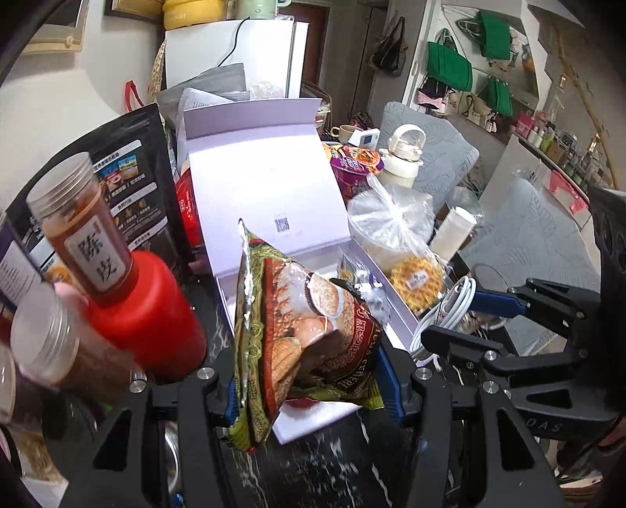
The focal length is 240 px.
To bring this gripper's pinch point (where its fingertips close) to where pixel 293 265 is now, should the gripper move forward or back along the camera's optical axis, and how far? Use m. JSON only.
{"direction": "back", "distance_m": 0.043}

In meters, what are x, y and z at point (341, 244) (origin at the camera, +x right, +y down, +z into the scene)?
(0.048, -0.031, 0.379)

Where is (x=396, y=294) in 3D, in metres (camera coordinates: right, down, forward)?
(0.120, 0.043, 0.325)

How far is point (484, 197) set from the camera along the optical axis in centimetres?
142.8

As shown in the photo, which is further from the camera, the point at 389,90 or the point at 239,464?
the point at 389,90

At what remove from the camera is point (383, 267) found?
0.369 m

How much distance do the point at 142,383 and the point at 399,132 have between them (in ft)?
1.885

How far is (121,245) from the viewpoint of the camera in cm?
14.8

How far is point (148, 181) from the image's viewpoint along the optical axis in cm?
21.1

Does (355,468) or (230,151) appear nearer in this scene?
(355,468)

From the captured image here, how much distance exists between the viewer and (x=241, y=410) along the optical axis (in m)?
0.063

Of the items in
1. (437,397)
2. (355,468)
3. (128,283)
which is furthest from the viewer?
(355,468)

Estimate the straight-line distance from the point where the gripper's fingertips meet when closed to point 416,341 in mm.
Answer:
101

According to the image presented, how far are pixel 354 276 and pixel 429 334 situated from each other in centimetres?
21.9

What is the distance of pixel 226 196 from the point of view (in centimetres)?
31.6

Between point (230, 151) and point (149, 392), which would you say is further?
point (230, 151)

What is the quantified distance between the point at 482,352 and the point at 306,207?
1.005 feet

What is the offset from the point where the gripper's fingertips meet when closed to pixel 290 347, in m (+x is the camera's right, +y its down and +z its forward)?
(-0.006, -0.009, -0.059)

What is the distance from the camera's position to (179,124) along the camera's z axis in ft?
1.219

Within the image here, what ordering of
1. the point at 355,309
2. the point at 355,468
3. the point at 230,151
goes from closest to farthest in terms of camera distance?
the point at 355,309
the point at 355,468
the point at 230,151

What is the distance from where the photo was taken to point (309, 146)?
0.373 metres

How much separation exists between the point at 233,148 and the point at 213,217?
11.7cm

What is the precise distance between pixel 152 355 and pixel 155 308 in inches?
2.23

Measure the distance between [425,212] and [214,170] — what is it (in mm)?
343

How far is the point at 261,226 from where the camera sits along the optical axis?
0.330 meters

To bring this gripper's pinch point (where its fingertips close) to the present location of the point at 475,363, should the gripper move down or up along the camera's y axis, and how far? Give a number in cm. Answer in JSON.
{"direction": "down", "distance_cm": 1.7}

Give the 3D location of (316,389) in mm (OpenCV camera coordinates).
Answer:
(2, 55, 97)
